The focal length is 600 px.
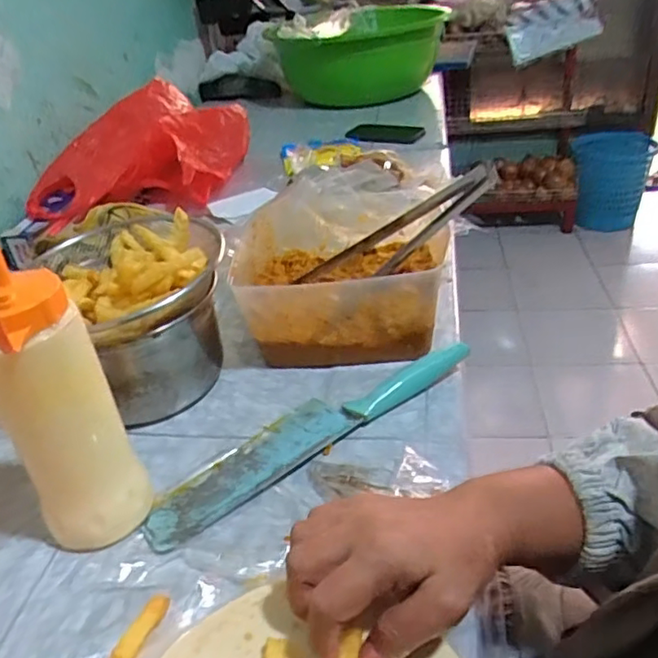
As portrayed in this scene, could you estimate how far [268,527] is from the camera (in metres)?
0.430

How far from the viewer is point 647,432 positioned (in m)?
0.386

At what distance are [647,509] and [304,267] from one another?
16.53 inches

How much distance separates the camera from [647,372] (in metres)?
1.652

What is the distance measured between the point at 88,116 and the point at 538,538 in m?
1.057

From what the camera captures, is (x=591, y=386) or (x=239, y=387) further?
(x=591, y=386)

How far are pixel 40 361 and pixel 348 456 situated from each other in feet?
0.769

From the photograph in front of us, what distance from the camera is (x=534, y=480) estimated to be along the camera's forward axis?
378 mm

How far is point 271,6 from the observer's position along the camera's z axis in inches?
70.37

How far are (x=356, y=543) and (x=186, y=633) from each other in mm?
125

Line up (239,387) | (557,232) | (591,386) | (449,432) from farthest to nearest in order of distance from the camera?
1. (557,232)
2. (591,386)
3. (239,387)
4. (449,432)

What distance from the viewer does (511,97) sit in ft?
7.581

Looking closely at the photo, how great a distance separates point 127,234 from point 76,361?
0.841 ft

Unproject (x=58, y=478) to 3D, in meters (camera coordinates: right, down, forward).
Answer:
(-0.180, 0.099, 0.400)

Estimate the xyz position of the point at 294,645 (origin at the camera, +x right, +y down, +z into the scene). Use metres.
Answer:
(-0.019, 0.177, 0.338)

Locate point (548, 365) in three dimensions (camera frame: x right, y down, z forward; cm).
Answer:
(65.5, 10.8, 179.9)

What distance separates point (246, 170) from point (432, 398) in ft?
2.286

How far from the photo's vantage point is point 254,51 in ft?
5.396

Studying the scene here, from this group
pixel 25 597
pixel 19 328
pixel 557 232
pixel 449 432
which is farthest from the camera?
pixel 557 232

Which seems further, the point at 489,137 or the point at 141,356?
the point at 489,137

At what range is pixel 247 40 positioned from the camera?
64.88 inches

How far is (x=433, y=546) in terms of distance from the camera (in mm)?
316

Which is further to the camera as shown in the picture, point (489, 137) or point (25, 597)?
point (489, 137)
